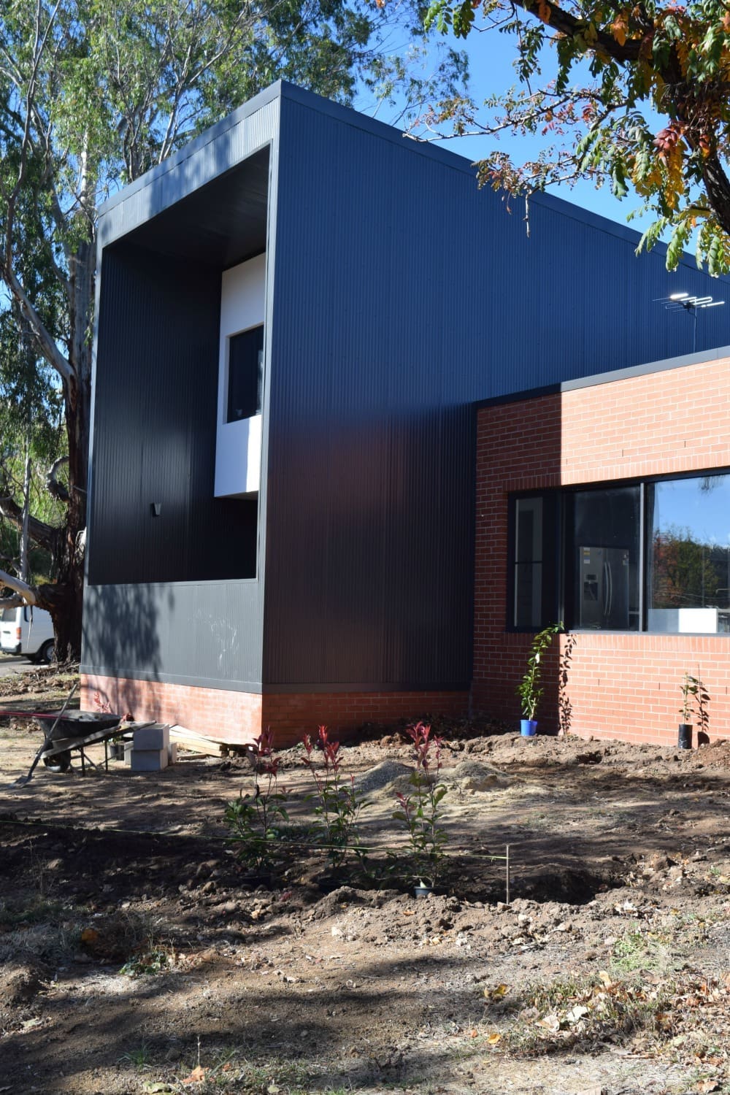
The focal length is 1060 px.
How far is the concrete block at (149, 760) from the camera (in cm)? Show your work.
Endpoints: (130, 761), (168, 760)
Real size ≈ 42.3 cm
Size in pixels = √((168 - 130)² + (761 - 760)²) = 38 px
Depth = focal length × real size / size in pixels = 1060 × 42.3 / 38 = 1179.9 cm
